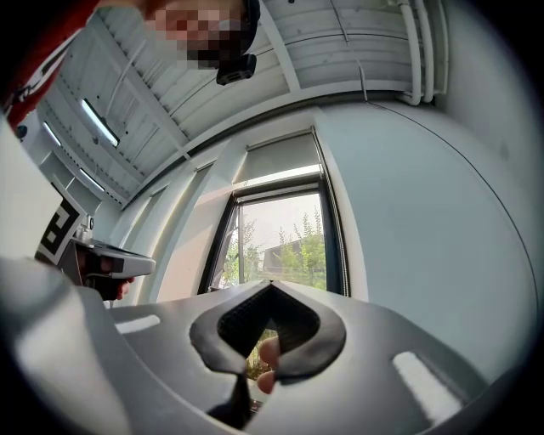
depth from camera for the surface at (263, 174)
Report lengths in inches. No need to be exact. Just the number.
39
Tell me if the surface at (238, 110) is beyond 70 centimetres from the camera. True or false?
True.
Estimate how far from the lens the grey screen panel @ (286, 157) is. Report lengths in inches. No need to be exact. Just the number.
40
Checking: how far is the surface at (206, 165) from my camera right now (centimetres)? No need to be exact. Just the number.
157
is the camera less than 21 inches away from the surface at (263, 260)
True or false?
False.
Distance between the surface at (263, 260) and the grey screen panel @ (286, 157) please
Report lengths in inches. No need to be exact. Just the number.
33
